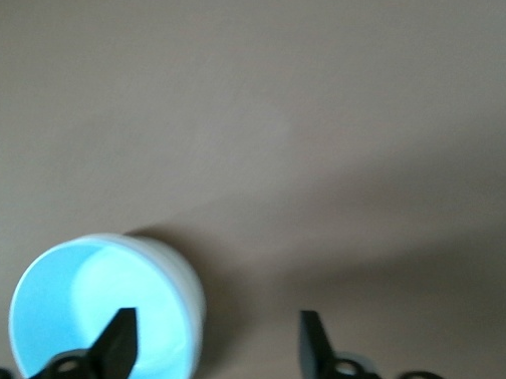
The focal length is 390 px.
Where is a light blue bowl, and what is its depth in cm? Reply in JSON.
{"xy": [68, 294], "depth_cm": 27.6}
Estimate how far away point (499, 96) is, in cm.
23.4
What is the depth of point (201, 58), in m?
0.272
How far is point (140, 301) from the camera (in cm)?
27.6
